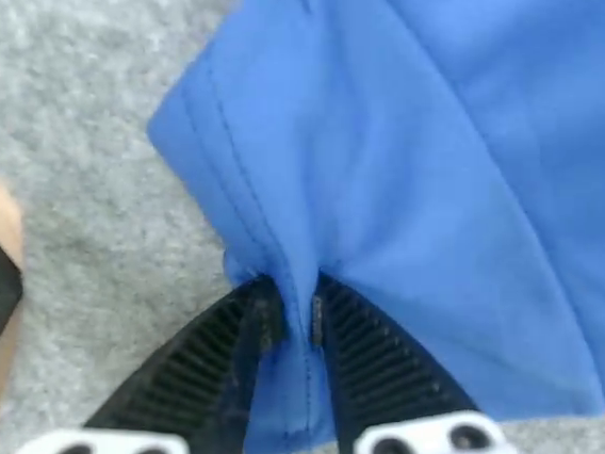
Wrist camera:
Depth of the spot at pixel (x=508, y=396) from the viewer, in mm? The z-distance from the camera to the spot at pixel (x=508, y=396) is 133 mm.
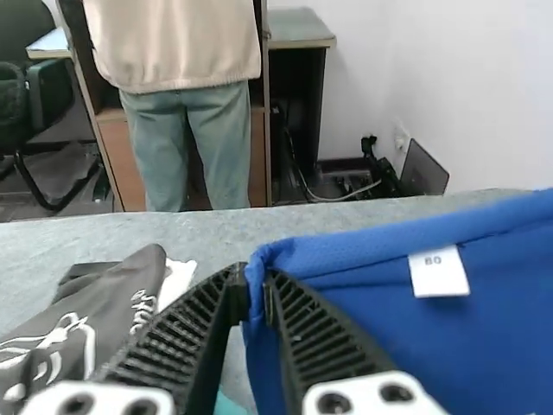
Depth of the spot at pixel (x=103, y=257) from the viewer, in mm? The z-distance from the camera to the spot at pixel (x=103, y=257) is 506 mm.
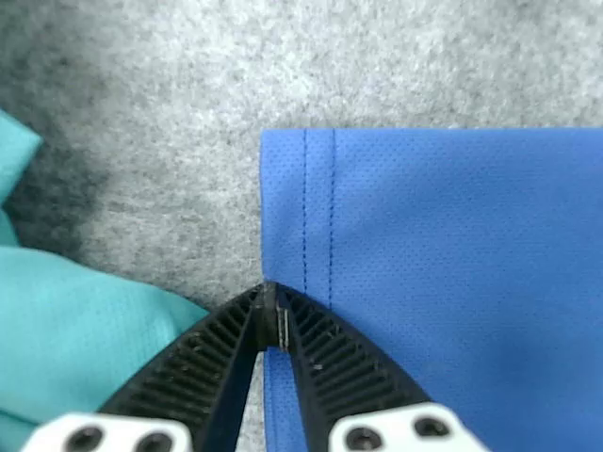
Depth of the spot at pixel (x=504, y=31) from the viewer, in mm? The z-distance from the camera to the spot at pixel (x=504, y=31) is 115 mm.
